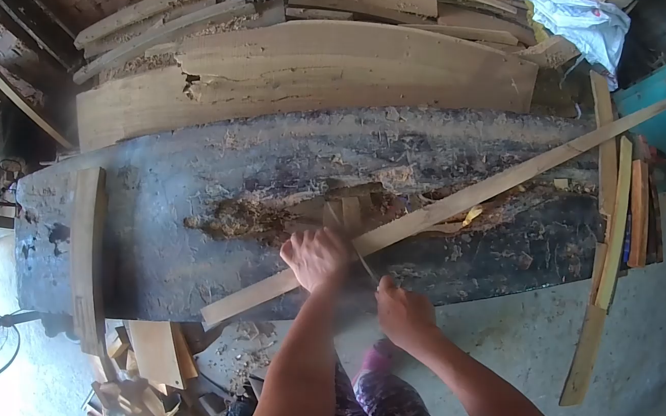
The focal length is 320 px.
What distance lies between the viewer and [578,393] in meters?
0.467

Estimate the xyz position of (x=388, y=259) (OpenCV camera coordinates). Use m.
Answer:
(0.098, 0.091, 0.548)

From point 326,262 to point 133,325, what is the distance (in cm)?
78.7

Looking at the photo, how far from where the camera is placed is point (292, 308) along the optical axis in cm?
53.9

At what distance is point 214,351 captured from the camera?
45.79 inches

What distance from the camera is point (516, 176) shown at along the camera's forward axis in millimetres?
543

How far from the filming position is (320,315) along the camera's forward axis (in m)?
0.388

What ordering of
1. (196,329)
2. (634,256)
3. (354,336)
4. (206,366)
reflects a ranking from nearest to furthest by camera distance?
(634,256) → (196,329) → (206,366) → (354,336)

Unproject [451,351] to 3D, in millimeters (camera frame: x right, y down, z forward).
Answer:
(145, 180, 342)

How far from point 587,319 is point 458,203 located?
0.423 meters

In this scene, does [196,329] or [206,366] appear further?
[206,366]

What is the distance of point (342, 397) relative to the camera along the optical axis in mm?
632

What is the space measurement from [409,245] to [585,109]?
1.482 meters

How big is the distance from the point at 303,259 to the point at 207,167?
268 mm

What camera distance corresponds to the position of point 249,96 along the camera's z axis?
93.4 cm

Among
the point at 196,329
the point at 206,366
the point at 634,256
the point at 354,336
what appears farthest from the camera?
the point at 354,336

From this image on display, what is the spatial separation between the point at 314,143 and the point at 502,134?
15.32 inches

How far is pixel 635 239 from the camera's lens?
499 mm

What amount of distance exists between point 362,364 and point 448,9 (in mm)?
1607

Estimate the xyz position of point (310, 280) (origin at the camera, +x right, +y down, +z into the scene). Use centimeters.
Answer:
(-3.9, 12.0, 51.2)

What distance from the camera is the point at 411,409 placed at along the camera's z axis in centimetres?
64.5

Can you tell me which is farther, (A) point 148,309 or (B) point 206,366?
(B) point 206,366
